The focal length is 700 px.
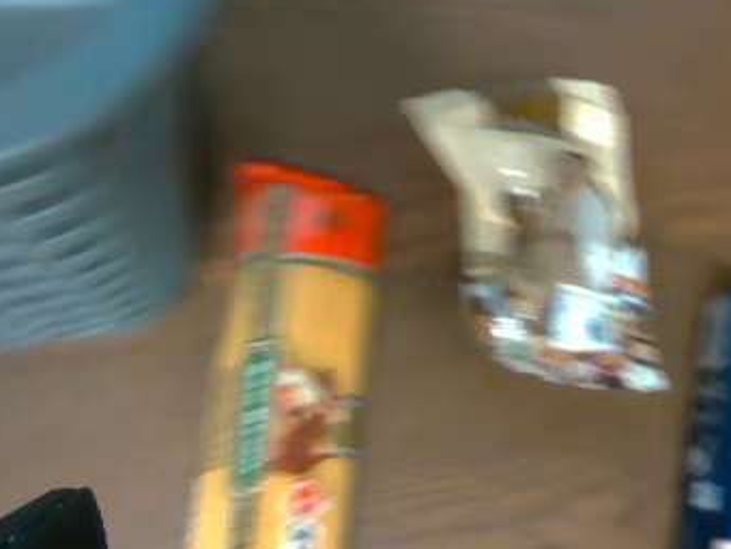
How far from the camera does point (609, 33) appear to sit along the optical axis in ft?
1.714

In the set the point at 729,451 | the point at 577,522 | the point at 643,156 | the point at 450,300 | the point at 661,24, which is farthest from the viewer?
the point at 661,24

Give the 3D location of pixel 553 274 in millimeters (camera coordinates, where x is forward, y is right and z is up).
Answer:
(421, 117, 0)

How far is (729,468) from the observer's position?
36.1 cm

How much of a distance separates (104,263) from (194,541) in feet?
0.536

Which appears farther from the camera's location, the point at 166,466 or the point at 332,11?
the point at 332,11

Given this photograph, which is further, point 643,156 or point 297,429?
point 643,156

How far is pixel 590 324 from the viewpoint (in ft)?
1.417

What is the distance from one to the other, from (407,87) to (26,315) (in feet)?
0.926

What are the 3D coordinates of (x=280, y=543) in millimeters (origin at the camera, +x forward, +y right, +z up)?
(351, -40, -133)

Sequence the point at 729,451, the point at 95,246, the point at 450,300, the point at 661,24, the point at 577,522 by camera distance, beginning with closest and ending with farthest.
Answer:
the point at 95,246, the point at 729,451, the point at 577,522, the point at 450,300, the point at 661,24

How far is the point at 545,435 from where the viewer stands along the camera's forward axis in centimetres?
41.5

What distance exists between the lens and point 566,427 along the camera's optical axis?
417 millimetres

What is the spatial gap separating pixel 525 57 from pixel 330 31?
14.3 centimetres

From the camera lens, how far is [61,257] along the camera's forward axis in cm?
26.2

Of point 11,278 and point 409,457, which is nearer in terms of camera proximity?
point 11,278

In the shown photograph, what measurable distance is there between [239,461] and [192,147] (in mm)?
209

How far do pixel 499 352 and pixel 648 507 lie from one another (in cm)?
13.4

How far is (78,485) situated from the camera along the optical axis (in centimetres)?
39.7

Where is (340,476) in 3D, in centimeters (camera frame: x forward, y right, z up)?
(37.5, -1.2, -10.8)

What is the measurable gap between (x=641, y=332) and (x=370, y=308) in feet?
0.588

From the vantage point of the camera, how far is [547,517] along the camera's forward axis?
39.8 cm

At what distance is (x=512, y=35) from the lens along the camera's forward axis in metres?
0.516
